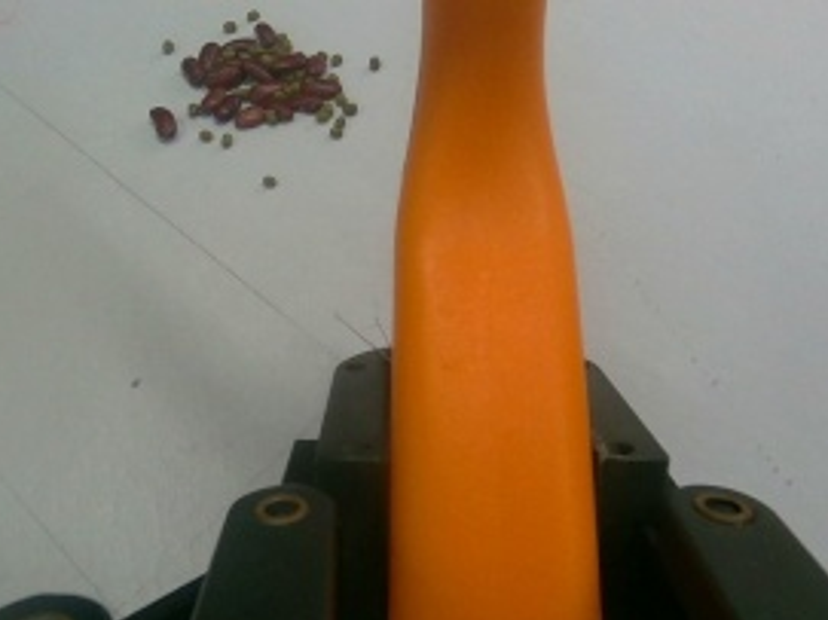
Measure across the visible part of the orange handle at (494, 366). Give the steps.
Real span ≈ 2.3 cm
Endpoints: (392, 366), (582, 366)
Span in pixels = 582 - 392 = 190 px
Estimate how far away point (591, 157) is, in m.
0.249
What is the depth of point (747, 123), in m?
0.258
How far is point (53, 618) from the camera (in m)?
0.060
